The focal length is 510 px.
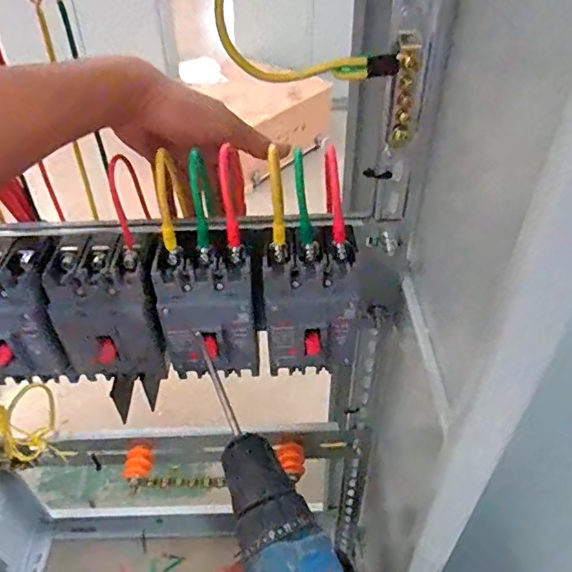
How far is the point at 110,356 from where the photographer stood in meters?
0.415

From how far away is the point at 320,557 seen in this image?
28.1cm

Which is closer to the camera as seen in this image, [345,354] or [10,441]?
[345,354]

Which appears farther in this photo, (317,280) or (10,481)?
(10,481)

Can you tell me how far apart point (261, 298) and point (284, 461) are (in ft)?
1.032

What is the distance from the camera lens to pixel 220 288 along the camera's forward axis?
1.300 feet

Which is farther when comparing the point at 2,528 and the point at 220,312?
the point at 2,528

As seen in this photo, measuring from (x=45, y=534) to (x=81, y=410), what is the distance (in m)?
0.357

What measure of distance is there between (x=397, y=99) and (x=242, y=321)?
0.654 ft

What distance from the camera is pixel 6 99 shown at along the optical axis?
0.281 m

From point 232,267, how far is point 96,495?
1.014 meters

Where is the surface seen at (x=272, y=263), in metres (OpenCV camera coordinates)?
(-0.010, -0.018, 0.394)

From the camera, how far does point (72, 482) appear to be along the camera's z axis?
1255 millimetres

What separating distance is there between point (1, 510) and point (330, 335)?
925mm

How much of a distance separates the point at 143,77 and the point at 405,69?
6.83 inches

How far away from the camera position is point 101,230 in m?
0.426

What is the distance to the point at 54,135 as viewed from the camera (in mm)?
321

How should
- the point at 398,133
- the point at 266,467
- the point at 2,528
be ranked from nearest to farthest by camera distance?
the point at 266,467 → the point at 398,133 → the point at 2,528

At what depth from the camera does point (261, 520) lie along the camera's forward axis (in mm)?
296

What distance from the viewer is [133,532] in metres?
1.149

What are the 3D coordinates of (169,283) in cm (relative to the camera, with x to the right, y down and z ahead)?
(-9.2, -0.2, 40.0)

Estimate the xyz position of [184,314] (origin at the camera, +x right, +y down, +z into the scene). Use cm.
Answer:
(-7.9, 2.2, 39.7)

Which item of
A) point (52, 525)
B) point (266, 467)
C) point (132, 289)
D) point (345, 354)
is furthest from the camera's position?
point (52, 525)
